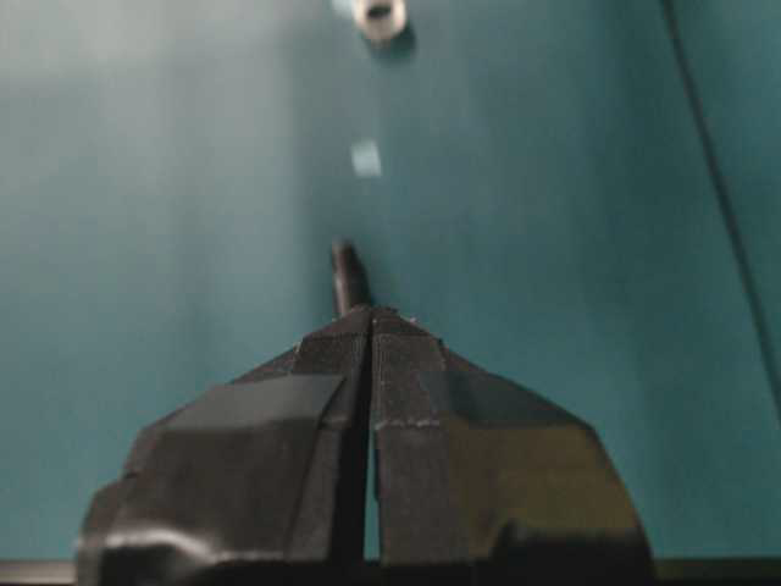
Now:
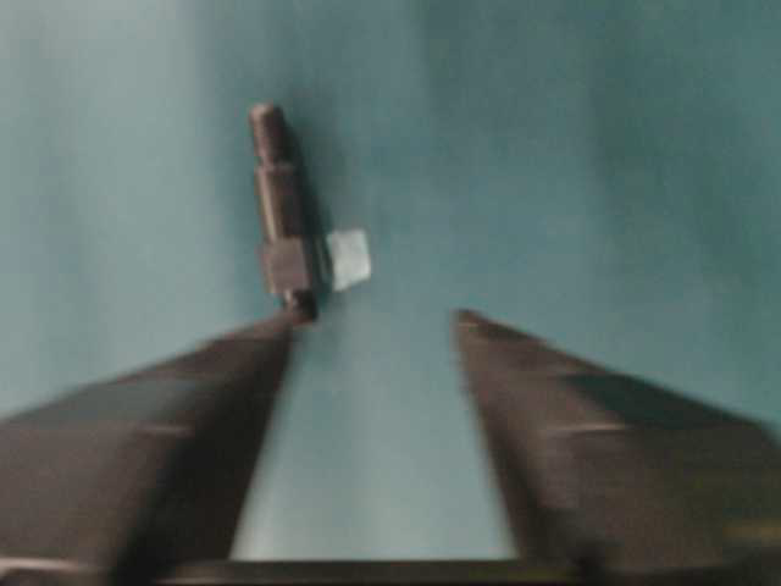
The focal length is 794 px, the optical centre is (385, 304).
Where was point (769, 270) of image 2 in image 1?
[706, 339]
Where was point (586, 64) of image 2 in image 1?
[549, 204]
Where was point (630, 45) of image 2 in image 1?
[578, 191]
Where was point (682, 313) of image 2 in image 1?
[644, 373]
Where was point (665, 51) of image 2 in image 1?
[603, 194]
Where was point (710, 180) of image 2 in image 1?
[649, 276]
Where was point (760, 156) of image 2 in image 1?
[683, 259]
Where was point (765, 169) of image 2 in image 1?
[688, 267]
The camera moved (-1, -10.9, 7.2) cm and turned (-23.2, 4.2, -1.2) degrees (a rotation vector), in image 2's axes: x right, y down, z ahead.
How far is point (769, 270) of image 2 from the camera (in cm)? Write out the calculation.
Same point in image 1: (706, 339)
Lens distortion: small
Without the rotation = (706, 339) rotated by (23.2, -4.2, 1.2) degrees = (660, 15)
Shift in y = 15 - 270 = -255 px
Pixels from centre = 15 - 304 = -289 px
Depth = (focal length · move down - pixels from centre · move ahead) / shift = (794 · (-10.9) - (-289) · 7.2) / (-255) = (-8654.6 - (-2080.8)) / (-255) = -6573.8 / (-255) = 25.8 cm
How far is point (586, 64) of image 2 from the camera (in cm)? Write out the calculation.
Same point in image 1: (549, 204)
Lens distortion: small
Without the rotation = (549, 204) rotated by (23.2, -4.2, 1.2) degrees = (514, -154)
Shift in y = -154 - 64 = -218 px
Pixels from centre = -154 - 304 = -458 px
Depth = (focal length · move down - pixels from centre · move ahead) / shift = (794 · (-10.9) - (-458) · 7.2) / (-218) = (-8654.6 - (-3297.6)) / (-218) = -5357 / (-218) = 24.6 cm
